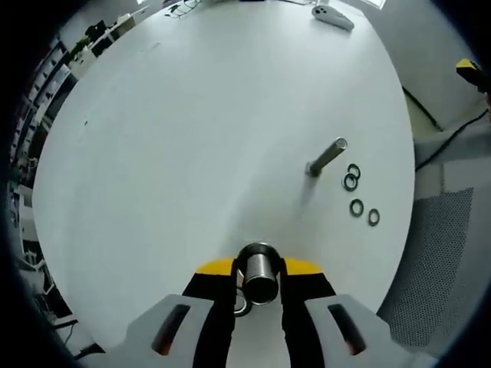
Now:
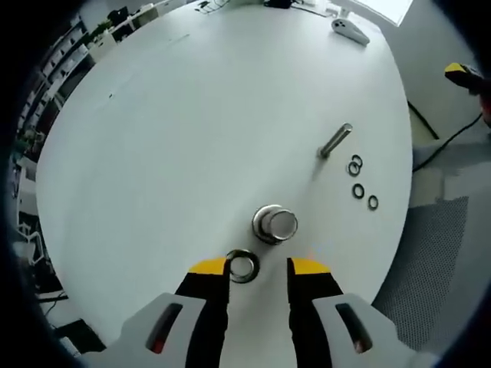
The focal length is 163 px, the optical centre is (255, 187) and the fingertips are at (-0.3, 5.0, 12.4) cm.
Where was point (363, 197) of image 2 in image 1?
[362, 213]
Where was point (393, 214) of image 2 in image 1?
[395, 226]
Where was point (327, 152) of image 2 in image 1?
[319, 168]
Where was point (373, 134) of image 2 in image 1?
[370, 136]
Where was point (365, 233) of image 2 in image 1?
[366, 251]
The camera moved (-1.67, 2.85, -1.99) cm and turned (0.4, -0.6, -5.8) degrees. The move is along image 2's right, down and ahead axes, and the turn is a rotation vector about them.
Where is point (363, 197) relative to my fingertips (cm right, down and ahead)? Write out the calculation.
In image 1: (362, 213)
Lens distortion: too large to triangulate
Estimated depth: about 16.5 cm
Right of the camera: about 12.9 cm
Down from the camera: about 1.2 cm
Offset = (right, down, depth) - fingertips = (12.9, 1.2, 16.5) - (-0.3, 5.0, 12.4) = (13.2, -3.8, 4.1) cm
Would closing now pinch that exact spot? no
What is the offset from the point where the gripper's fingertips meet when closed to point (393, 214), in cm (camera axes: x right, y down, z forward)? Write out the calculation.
In image 1: (395, 226)
Lens distortion: too large to triangulate
Estimated depth: about 16.1 cm
Right of the camera: about 18.7 cm
Down from the camera: about 3.7 cm
Offset = (right, down, depth) - fingertips = (18.7, 3.7, 16.1) - (-0.3, 5.0, 12.4) = (19.0, -1.3, 3.7) cm
Would closing now pinch that exact spot? no
